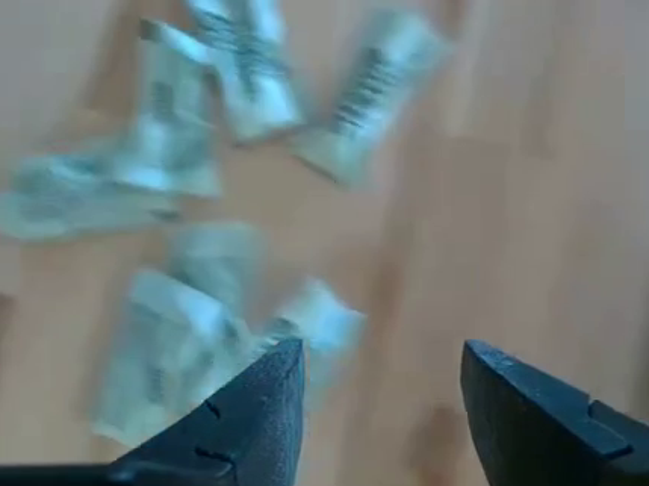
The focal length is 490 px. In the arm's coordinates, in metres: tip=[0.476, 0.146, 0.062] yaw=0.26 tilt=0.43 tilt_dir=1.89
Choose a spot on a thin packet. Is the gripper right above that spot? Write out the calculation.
Thin packet: pixel (241, 23)
Spot straight below the gripper: (375, 339)
Offset right in the picture ≈ -0.048 m
Offset up in the picture ≈ 0.109 m
Picture right, in the arm's axes = (cos(yaw), sin(yaw)) = (cos(0.26), sin(0.26)) = (0.966, 0.257)
Picture up, in the arm's axes = (-sin(yaw), cos(yaw)) = (-0.257, 0.966)
Move = offset right × picture right + offset up × picture up = -0.048 × (0.966, 0.257) + 0.109 × (-0.257, 0.966) = (-0.074, 0.093) m
New position = tip + move = (0.476, 0.146) + (-0.074, 0.093) = (0.402, 0.239) m
Length of the move = √((-0.074)² + 0.093²) = 0.119 m
Lined up (within 0.02 m)? 0.119 ≥ 0.02, so no
